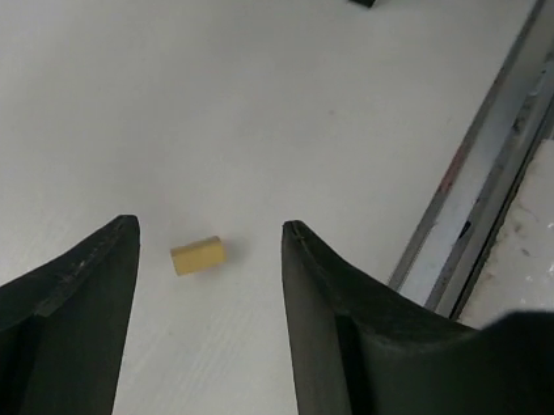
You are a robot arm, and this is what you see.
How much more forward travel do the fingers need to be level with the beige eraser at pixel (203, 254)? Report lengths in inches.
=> 2.9 in
